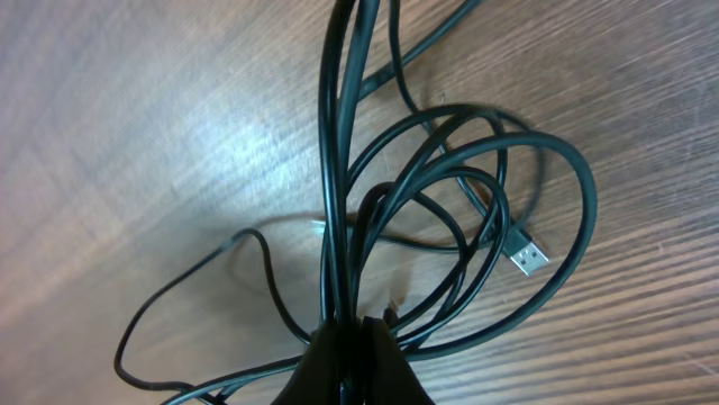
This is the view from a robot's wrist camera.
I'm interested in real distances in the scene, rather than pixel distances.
The estimated distance from the spot at [297, 326] to the spot at [478, 278] is 12.3 centimetres.
From the viewpoint of this photo, the spot at [461, 104] is 16.0 centimetres away.
From the viewpoint of this photo, the spot at [236, 241] is 23.2 centimetres away.
The image puts the spot at [27, 327] at a depth of 36.1 centimetres.
From the lens, the spot at [157, 30] is about 20.3 centimetres away.
The spot at [375, 162] sits 18.4 centimetres from the camera.
The camera depth at the spot at [478, 278] is 17.2 centimetres.
